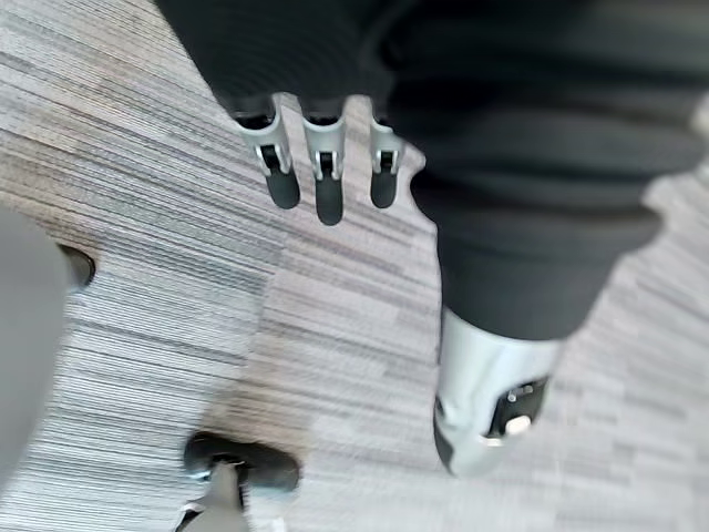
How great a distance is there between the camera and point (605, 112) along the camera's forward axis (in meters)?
0.05

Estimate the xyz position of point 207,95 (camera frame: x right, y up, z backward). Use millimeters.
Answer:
(-227, 260, -490)

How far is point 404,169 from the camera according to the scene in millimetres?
608

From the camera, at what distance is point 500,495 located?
27.15 inches

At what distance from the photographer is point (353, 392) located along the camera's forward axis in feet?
1.89

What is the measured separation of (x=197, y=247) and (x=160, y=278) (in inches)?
2.61

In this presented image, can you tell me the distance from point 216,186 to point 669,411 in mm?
1244

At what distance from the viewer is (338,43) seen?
59 millimetres

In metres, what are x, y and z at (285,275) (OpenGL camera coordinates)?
(-0.125, -0.002, -0.533)

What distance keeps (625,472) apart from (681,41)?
112.9cm

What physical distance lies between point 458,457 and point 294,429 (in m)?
0.52

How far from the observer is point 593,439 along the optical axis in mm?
786

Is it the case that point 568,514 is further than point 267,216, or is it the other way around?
point 568,514

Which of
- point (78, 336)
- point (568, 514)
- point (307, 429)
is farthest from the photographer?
point (568, 514)

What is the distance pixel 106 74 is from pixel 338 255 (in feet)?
1.30

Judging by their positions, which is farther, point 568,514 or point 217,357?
point 568,514

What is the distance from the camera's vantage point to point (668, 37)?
0.04 metres

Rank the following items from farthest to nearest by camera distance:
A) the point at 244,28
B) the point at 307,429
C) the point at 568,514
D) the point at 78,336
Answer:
the point at 568,514
the point at 307,429
the point at 78,336
the point at 244,28

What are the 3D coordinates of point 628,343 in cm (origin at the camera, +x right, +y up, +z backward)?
(66.7, -17.4, -84.0)

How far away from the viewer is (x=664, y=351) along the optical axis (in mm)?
901

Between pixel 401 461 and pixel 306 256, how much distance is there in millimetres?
412

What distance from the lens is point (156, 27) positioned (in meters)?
0.47

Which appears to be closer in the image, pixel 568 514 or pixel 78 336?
pixel 78 336
